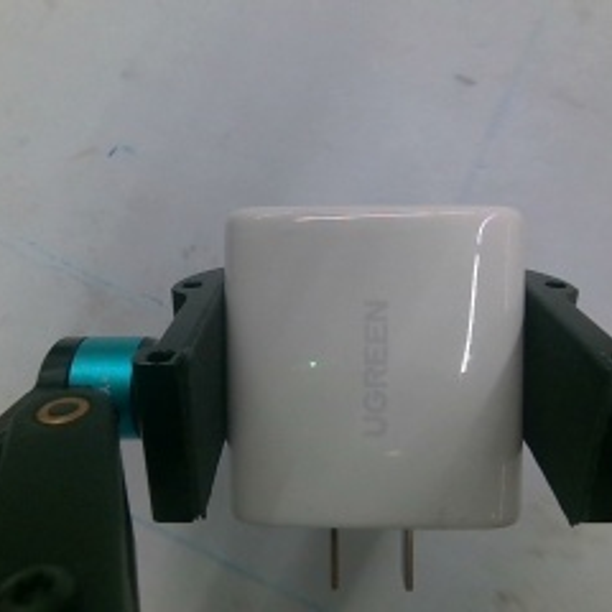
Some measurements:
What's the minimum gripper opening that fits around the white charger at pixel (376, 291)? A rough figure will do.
2 in.

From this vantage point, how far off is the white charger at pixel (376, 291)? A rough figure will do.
3 in.

